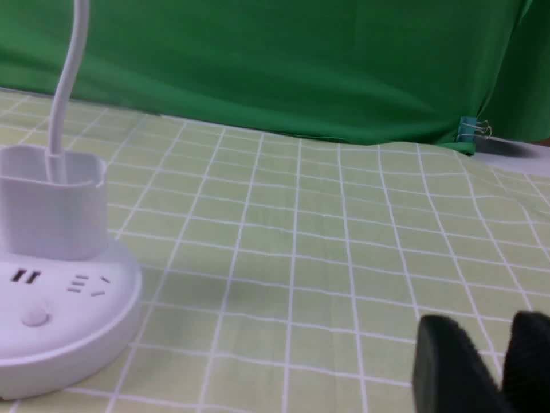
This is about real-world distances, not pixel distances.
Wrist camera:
| range point (x=203, y=61) to point (x=489, y=292) | 40.9 cm |
| estimated depth of point (x=255, y=117) | 63.7 cm |
| range to point (x=489, y=292) | 40.4 cm |
| point (x=203, y=61) distance to camera | 61.9 cm |
| point (x=515, y=38) depth | 58.1 cm |
| point (x=66, y=304) z-depth | 29.8 cm |
| greater camera distance (point (x=136, y=105), point (x=110, y=170)) | point (x=136, y=105) |
